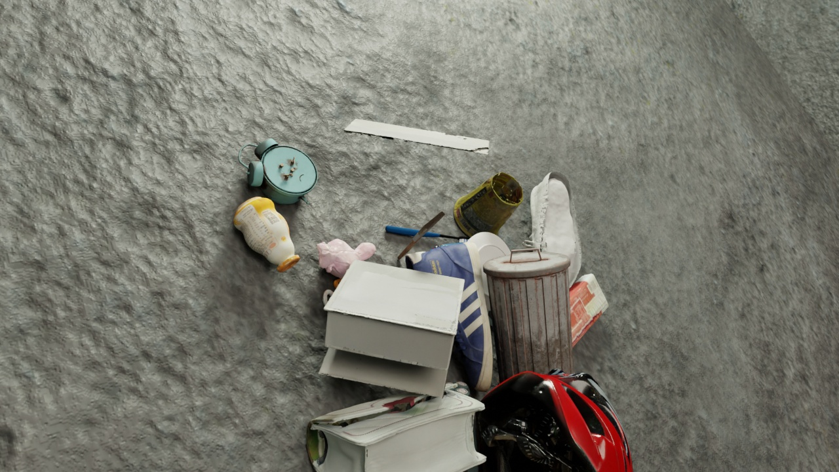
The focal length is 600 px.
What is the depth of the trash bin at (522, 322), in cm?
92.5
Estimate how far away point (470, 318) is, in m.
0.879
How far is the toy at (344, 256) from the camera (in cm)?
91.2
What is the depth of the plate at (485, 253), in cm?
102.5
